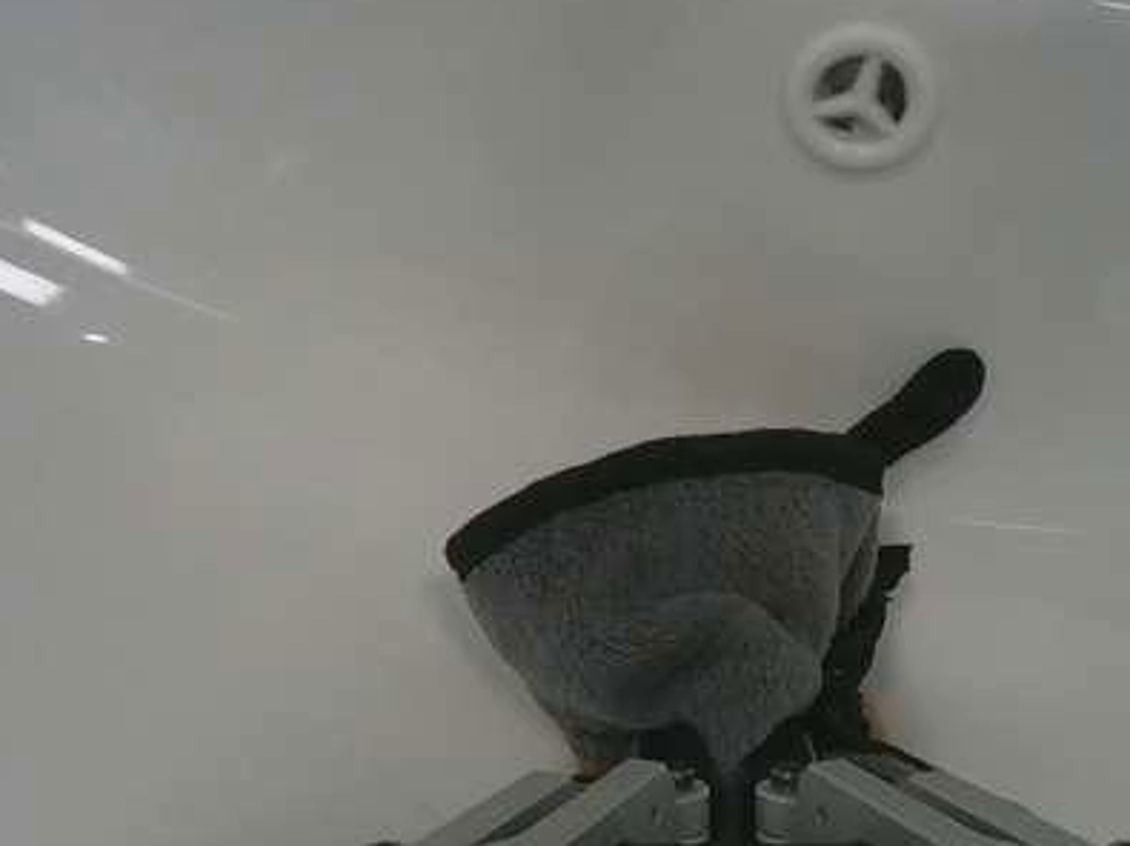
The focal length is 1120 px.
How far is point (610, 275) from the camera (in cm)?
24.0
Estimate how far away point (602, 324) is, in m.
0.245
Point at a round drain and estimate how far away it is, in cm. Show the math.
Position in the image: (862, 95)
Endpoints: (788, 95), (934, 95)
Apparent size = 934 - 788 = 146 px
True size ≈ 2.7 cm
Distance from the camera = focal length × true size / apparent size = 1120 × 2.7 / 146 = 20.7 cm
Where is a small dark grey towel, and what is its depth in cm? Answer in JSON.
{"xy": [665, 584], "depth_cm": 19.6}
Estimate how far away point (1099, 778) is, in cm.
22.7
